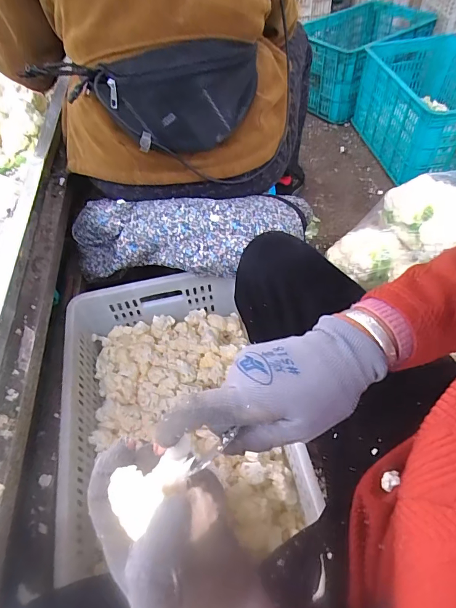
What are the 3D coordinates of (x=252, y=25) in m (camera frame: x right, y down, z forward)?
(0.043, -0.480, 0.659)

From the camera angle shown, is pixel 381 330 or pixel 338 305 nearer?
pixel 381 330

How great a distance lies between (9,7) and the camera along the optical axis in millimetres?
673

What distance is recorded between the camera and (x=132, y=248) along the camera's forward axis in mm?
693

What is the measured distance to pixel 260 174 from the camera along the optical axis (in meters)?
0.73

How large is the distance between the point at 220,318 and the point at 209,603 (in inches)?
24.27

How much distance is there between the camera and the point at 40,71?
751 millimetres

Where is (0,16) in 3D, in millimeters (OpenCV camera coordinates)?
(-407, -516, 685)

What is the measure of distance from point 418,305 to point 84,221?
631 mm

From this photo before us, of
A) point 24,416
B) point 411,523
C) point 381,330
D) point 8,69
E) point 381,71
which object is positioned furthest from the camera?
point 381,71

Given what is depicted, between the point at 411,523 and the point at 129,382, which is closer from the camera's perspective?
the point at 411,523

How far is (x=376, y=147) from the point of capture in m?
1.47

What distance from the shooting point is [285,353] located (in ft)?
0.87

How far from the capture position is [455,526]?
0.576 feet

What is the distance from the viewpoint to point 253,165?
0.70 metres

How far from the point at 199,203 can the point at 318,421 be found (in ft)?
1.75

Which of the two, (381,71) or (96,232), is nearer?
(96,232)

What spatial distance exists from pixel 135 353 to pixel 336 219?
807mm

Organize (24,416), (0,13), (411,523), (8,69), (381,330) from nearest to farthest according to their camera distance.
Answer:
(411,523), (381,330), (24,416), (0,13), (8,69)

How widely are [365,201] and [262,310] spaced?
0.96m

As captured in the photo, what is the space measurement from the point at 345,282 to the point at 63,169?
0.62 meters

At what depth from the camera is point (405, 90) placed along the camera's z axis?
1263 mm

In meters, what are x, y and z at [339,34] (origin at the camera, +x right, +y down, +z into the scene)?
(0.572, -1.379, 1.953)
